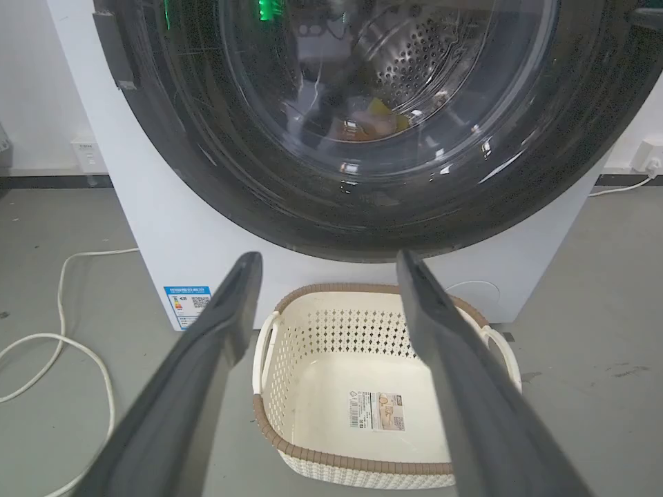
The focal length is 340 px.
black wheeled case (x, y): not in frame
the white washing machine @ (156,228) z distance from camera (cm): 44.4
